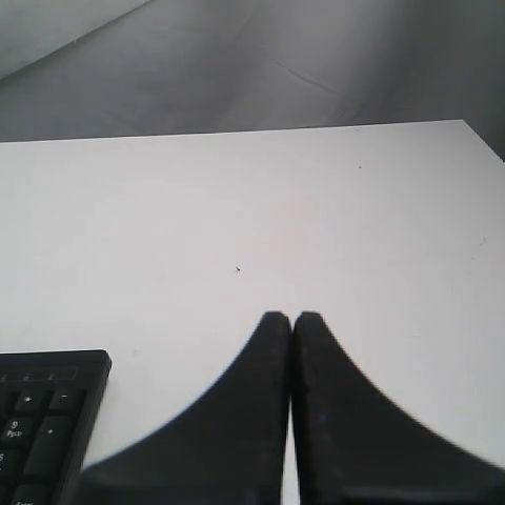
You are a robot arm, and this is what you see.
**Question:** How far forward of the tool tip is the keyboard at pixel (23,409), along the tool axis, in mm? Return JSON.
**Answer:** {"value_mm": 126}

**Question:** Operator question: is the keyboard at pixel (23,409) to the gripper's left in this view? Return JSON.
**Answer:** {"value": true}

